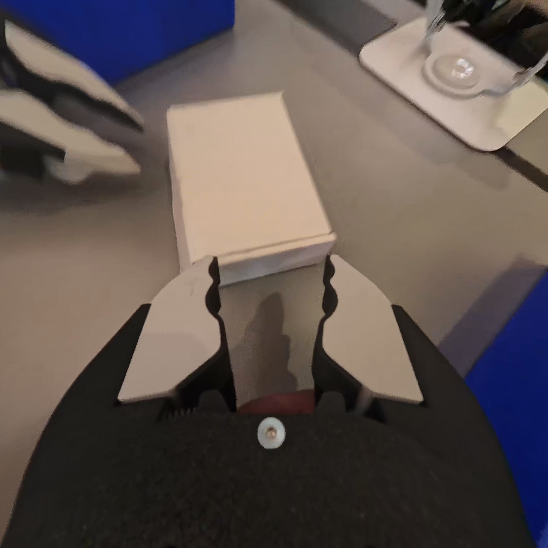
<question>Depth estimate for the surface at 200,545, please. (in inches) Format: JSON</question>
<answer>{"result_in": 1.4}</answer>
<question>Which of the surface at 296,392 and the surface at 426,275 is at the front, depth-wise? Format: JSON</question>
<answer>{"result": "surface at 296,392"}</answer>
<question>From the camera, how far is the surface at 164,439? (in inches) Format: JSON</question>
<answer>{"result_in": 1.9}</answer>
